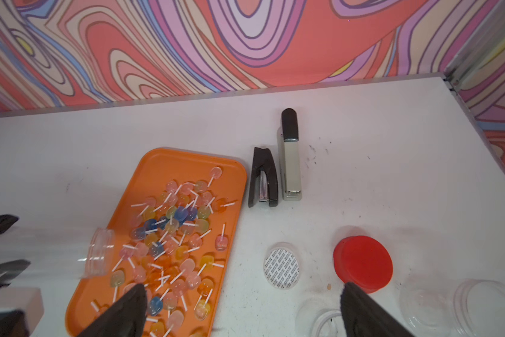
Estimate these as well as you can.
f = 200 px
[request] If the white round seal were slid left in the camera's view with the gripper held still, would the two get closer?
[reply] yes
[request] To help a person at the camera spot the white round seal, should I tell them it's left or right of the red lid?
[reply] left
[request] For the shortest reach from an image edge to the candies, should the arm enter from the right or left edge?
[reply] left
[request] Seen from the reverse side of a transparent slide of this photo, which side of the candies is the red lid on: left or right?
[reply] left
[request] Compared with the black stapler near (263, 178), does the candies have more room between it and the photo's bottom edge?
[reply] no
[request] If the gripper's lateral error is its position minus the beige stapler near (289, 162)'s, with leftward positive in the camera view, is that error negative or positive?
[reply] positive
